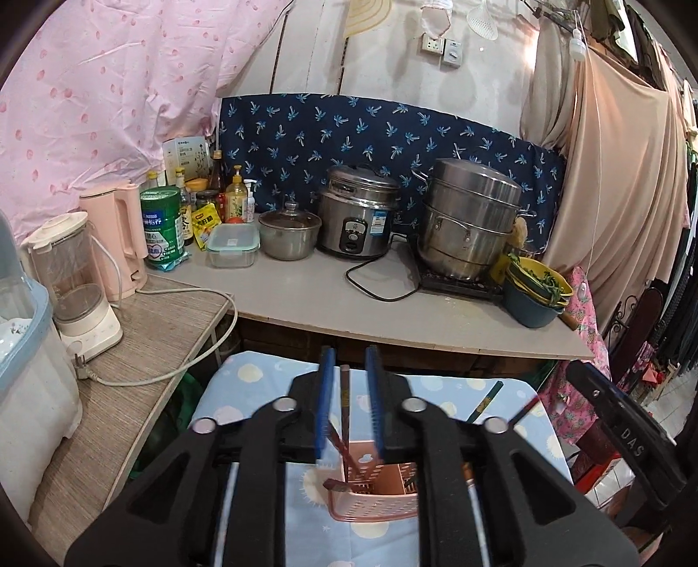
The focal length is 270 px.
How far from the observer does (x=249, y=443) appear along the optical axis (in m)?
0.060

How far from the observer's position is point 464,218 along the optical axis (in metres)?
0.644

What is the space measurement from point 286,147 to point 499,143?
838 mm

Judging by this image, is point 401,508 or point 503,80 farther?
point 503,80

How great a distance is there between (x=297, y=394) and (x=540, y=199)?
1.139 metres

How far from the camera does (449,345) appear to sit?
1.824ft

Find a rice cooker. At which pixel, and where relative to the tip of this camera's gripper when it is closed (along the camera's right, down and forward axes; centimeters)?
(358, 214), offset (2.4, -22.8, 61.2)

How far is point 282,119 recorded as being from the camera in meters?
0.860

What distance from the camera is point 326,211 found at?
77.7 centimetres

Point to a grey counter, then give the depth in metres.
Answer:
[331,297], 0.646 metres

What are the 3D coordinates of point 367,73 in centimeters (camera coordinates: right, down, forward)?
(6.9, -83.8, 83.6)

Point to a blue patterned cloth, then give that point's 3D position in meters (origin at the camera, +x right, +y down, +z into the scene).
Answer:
(261, 384), at (-0.158, 0.181, 0.436)

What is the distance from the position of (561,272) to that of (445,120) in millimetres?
802

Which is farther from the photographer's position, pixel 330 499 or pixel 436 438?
pixel 330 499

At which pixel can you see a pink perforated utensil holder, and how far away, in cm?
(375, 497), 18.6 cm

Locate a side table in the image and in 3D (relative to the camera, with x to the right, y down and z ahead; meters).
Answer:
(143, 349), at (-0.356, 0.115, 0.352)

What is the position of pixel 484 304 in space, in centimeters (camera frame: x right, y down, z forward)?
(40.5, 6.5, 73.9)

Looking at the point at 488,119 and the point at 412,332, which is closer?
the point at 412,332

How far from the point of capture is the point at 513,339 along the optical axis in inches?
23.93

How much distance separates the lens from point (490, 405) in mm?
446

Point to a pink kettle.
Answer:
[119, 236]

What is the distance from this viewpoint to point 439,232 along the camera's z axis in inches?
27.54

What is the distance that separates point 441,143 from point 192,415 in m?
1.179
